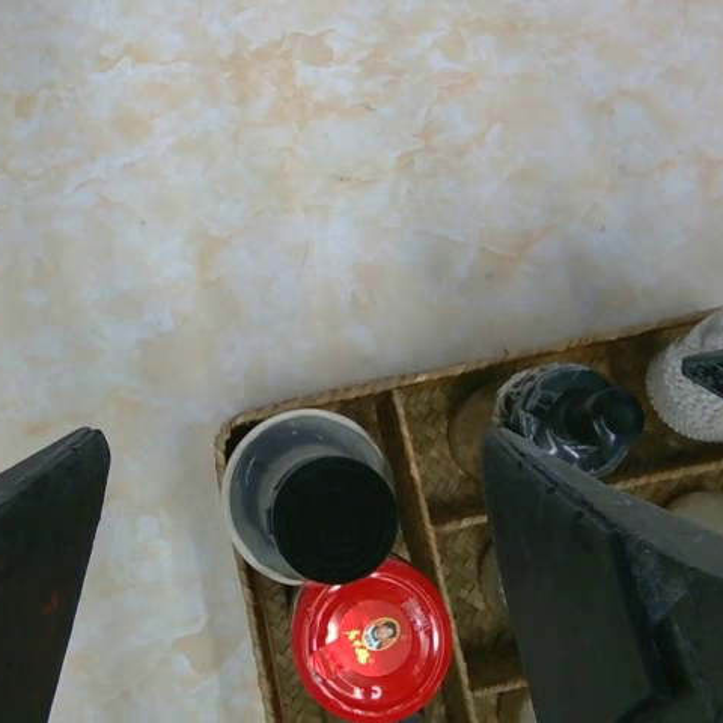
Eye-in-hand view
- left or right to line up w/ the red lid @ (371, 640)?
- right
- Please report the distance between the lens and the red lid @ (371, 640).
- 262 mm
